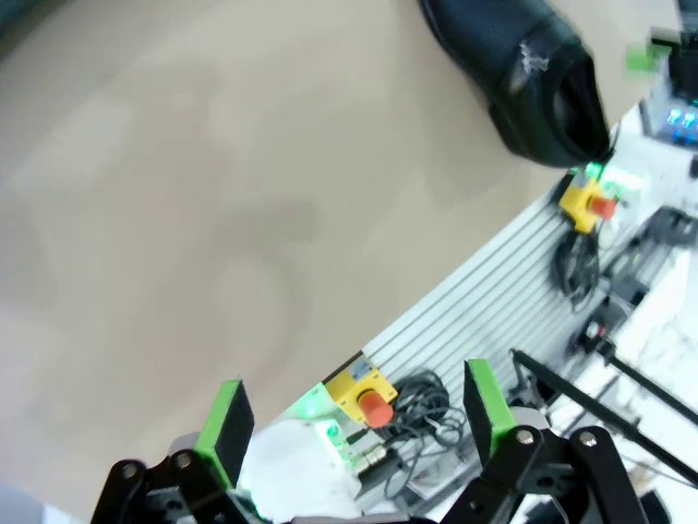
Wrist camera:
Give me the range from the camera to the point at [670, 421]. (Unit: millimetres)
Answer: It's 949 millimetres away.
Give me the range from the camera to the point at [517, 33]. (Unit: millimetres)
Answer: It's 243 millimetres away.
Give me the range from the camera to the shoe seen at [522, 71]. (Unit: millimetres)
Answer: It's 258 millimetres away.
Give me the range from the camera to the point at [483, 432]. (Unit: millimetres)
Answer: It's 105 millimetres away.
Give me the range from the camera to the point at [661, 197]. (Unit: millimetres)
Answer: It's 549 millimetres away.
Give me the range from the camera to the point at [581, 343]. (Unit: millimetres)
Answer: It's 870 millimetres away.
